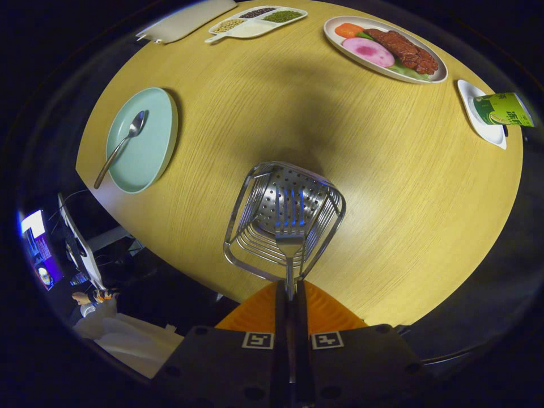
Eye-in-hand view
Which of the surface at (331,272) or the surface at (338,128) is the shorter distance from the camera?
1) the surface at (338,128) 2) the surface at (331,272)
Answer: 1
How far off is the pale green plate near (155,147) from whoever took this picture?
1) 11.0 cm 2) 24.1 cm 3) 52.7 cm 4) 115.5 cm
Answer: 2
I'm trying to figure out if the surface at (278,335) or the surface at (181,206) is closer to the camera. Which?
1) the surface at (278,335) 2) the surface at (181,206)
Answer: 1
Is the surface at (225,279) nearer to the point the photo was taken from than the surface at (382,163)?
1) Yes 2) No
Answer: 2
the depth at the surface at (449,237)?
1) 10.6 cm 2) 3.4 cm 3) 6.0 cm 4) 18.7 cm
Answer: 4
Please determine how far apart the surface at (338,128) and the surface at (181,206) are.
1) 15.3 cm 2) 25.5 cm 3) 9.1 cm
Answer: 2
